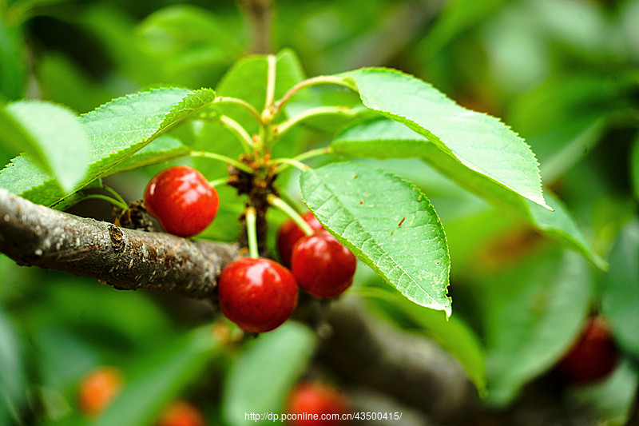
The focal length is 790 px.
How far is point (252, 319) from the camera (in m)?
0.20
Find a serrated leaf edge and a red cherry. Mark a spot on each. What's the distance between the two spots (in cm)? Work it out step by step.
Serrated leaf edge: pixel (439, 141), depth ≈ 17.6 cm
Red cherry: pixel (257, 293), depth ≈ 19.5 cm
Offset across the image ≈ 5.5 cm
Depth offset = 19.5 − 17.6 = 1.9 cm
Total distance = √(offset across the image² + depth offset²) = √(5.5² + 1.9²) = 5.8 cm
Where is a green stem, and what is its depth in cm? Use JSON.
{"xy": [308, 85], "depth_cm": 21.7}
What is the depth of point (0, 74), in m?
0.26
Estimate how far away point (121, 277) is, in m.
0.18
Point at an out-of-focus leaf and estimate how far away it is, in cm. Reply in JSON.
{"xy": [491, 191], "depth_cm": 21.4}
